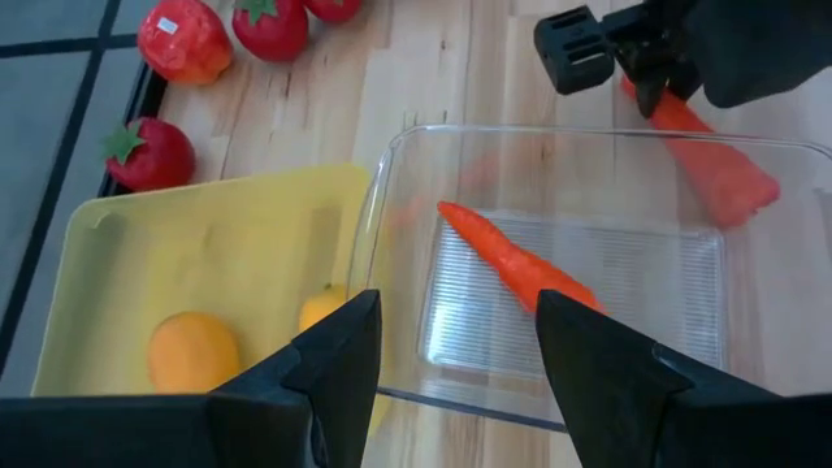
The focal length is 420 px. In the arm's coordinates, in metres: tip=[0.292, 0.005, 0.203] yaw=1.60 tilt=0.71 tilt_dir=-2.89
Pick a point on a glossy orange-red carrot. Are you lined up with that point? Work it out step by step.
Glossy orange-red carrot: pixel (529, 274)
Where the gripper would land if lowered vertically: (490, 361)
Error right in the picture ≈ 0.031 m
Error up in the picture ≈ 0.053 m
Picture right, in the arm's axes = (cos(yaw), sin(yaw)) = (cos(1.60), sin(1.60)) = (-0.029, 1.000)
Picture up, in the arm's axes = (-sin(yaw), cos(yaw)) = (-1.000, -0.029)
Move = error right × picture right + error up × picture up = 0.031 × (-0.029, 1.000) + 0.053 × (-1.000, -0.029) = (-0.054, 0.029) m
Target = tip + move = (0.292, 0.005) + (-0.054, 0.029) = (0.238, 0.034) m
Length of the move = √((-0.054)² + 0.029²) = 0.061 m
Lined up (within 0.02 m)? 0.061 ≥ 0.02, so no
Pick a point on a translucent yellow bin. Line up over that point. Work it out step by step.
Translucent yellow bin: pixel (229, 247)
Where the gripper would land if lowered vertically: (490, 361)
Error right in the picture ≈ -0.224 m
Error up in the picture ≈ 0.100 m
Picture right, in the arm's axes = (cos(yaw), sin(yaw)) = (cos(1.60), sin(1.60)) = (-0.029, 1.000)
Picture up, in the arm's axes = (-sin(yaw), cos(yaw)) = (-1.000, -0.029)
Move = error right × picture right + error up × picture up = -0.224 × (-0.029, 1.000) + 0.100 × (-1.000, -0.029) = (-0.094, -0.227) m
Target = tip + move = (0.292, 0.005) + (-0.094, -0.227) = (0.198, -0.222) m
Length of the move = √((-0.094)² + (-0.227)²) = 0.246 m
Lined up before the move (within 0.02 m)? 0.246 ≥ 0.02, so no
